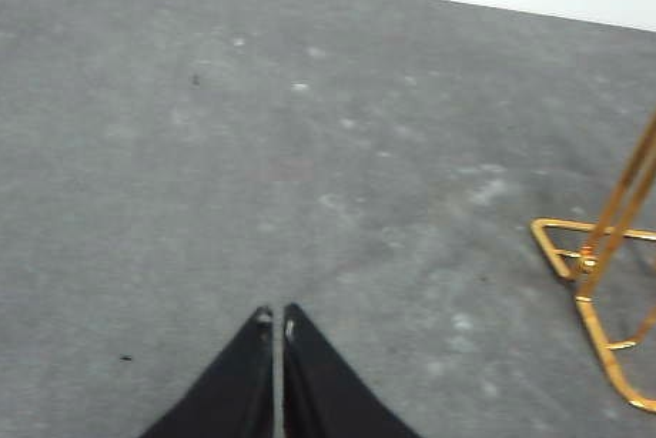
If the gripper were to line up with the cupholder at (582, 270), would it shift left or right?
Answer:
Pretty sure it's right.
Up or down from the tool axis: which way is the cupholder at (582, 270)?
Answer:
It's down.
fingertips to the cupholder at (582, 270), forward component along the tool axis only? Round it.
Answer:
Around 20 centimeters forward.
